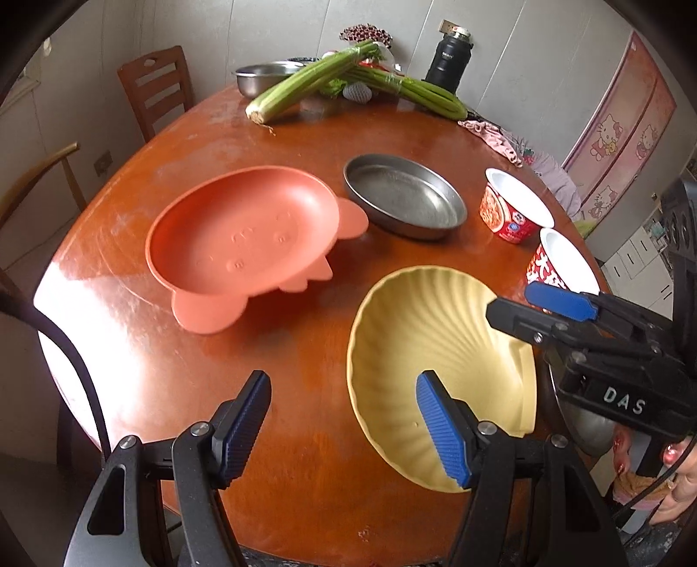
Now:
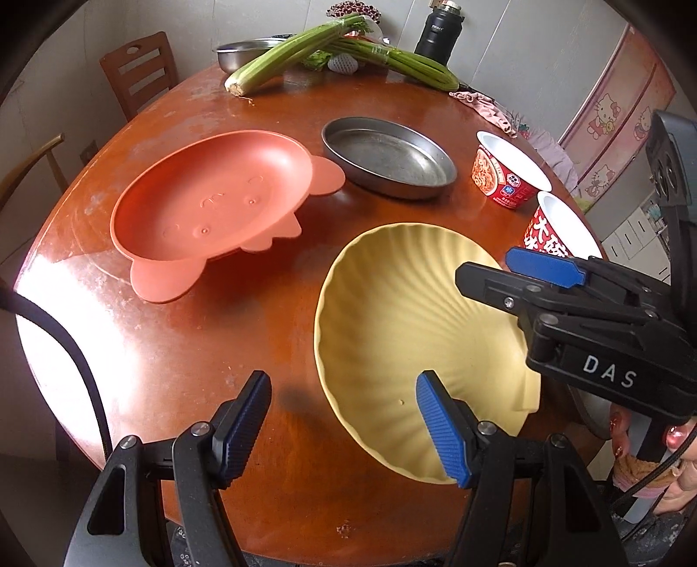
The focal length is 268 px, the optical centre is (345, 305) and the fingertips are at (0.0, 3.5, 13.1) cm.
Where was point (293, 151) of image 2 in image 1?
[319, 191]
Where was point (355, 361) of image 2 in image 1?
[378, 390]
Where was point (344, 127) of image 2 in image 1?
[363, 163]
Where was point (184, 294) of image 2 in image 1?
[226, 328]
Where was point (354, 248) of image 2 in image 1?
[379, 291]
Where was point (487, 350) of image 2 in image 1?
[489, 380]
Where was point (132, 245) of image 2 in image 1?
[170, 275]
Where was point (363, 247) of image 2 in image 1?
[385, 289]
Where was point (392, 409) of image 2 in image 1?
[409, 430]
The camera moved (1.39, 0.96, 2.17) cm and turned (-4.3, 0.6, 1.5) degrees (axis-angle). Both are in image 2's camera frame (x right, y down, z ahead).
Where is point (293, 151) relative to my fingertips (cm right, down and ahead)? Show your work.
Same point in image 1: (319, 191)
Lens distortion: too large to triangulate
Depth: about 18.6 cm
Right of the camera: about -4.1 cm
Down from the camera: about -12.2 cm
Offset = (right, down, depth) - fingertips = (-4.1, -12.2, 18.6) - (0.0, 3.5, 13.1) = (-4.1, -15.7, 5.5) cm
Between the fingers? no
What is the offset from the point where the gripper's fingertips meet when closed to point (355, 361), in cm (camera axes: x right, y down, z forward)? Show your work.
Same point in image 1: (378, 390)
Lens distortion: too large to triangulate
Depth: about 13.5 cm
Right of the camera = (x - centre x) * depth / focal length = (355 - 345) * 13.5 / 268 = 0.5 cm
Down from the camera = (y - centre y) * depth / focal length = (361 - 305) * 13.5 / 268 = 2.8 cm
Offset = (right, down, depth) - fingertips = (0.5, 2.8, 13.5) - (0.0, 3.5, 13.1) = (0.5, -0.7, 0.4) cm
Between the fingers? maybe
